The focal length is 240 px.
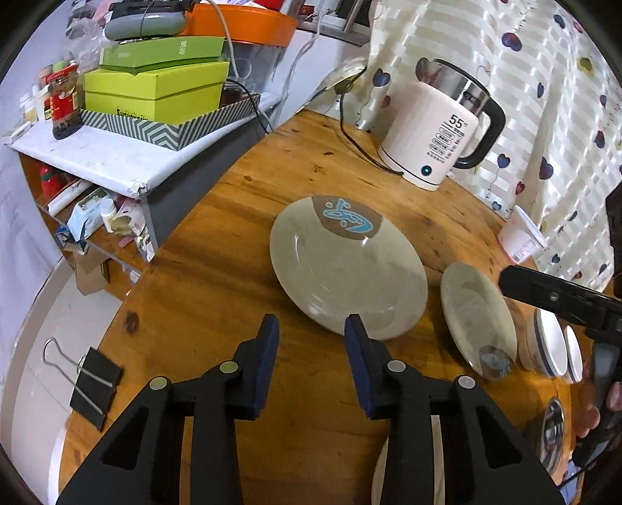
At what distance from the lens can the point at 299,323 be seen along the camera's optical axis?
0.555 ft

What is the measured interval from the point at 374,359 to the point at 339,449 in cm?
9.4

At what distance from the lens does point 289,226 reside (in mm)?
199

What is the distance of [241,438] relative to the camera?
11.0 centimetres

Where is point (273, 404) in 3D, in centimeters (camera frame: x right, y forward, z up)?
(-2.2, 12.9, -9.0)

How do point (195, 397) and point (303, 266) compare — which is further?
point (303, 266)

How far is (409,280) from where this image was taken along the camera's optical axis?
21.2cm

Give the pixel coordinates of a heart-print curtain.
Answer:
[552,97]

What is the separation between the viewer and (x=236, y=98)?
34.8 centimetres

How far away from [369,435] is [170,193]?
1.179 feet

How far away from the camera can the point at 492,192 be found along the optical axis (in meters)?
0.549

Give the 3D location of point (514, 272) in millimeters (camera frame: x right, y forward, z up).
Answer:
(127, 107, -8)

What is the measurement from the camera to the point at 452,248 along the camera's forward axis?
0.304 meters

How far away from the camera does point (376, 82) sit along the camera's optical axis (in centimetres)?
41.0

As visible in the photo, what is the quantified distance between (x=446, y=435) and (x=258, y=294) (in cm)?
14.9

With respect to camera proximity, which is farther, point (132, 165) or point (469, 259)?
point (469, 259)

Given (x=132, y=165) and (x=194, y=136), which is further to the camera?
(x=194, y=136)

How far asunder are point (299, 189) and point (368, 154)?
0.221 m
